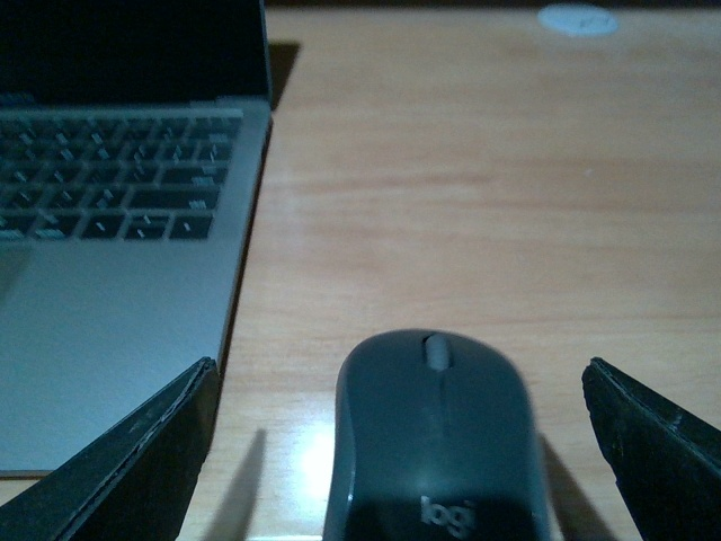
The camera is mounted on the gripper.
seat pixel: Not found.
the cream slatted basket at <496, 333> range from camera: No cream slatted basket visible.
